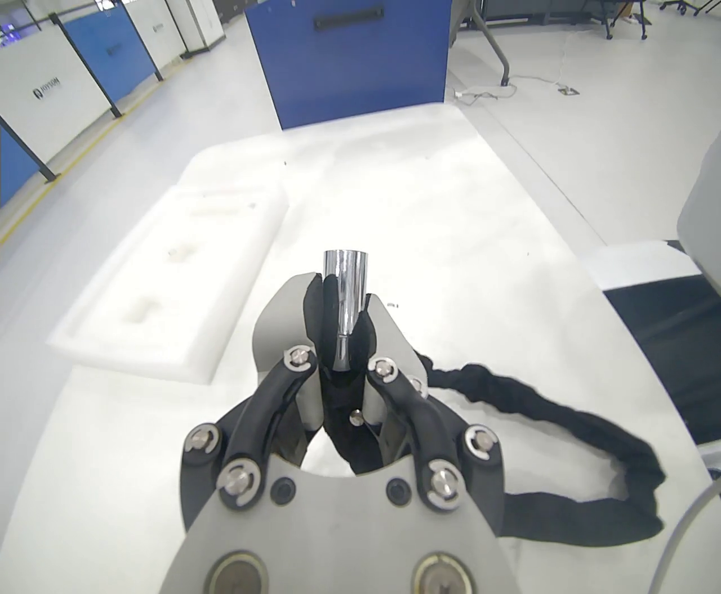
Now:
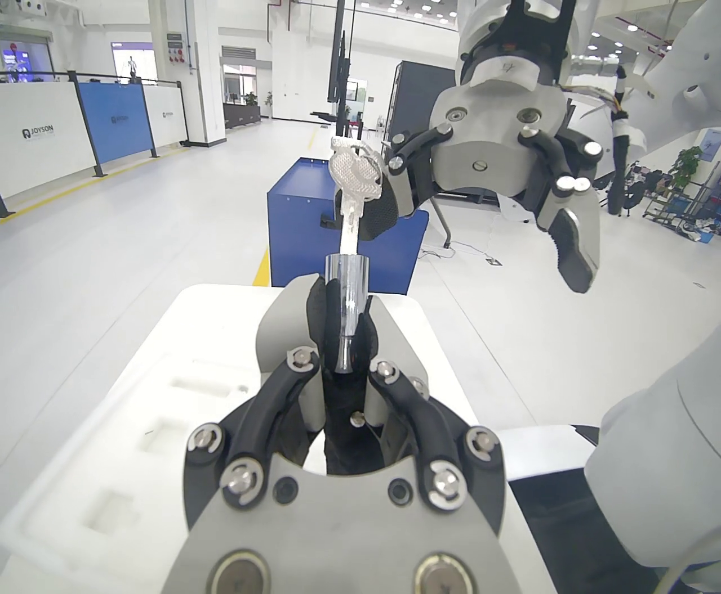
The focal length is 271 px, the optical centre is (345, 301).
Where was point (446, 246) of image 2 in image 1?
[504, 83]
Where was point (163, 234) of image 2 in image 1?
[190, 152]
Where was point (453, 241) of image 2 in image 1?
[514, 76]
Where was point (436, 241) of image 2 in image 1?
[490, 80]
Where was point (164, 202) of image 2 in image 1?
[182, 121]
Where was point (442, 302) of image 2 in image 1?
[501, 150]
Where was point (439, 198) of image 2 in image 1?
[493, 28]
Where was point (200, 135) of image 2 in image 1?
[197, 40]
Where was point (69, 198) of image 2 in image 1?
[100, 145]
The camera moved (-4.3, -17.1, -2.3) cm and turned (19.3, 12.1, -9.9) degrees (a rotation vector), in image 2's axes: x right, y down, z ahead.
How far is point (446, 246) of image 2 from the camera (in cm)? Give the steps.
Match in image 1: (504, 83)
Lens distortion: too large to triangulate
Estimated depth ≈ 262.6 cm
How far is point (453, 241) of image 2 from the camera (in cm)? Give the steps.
Match in image 1: (514, 76)
Lens distortion: too large to triangulate
Estimated depth ≈ 282.4 cm
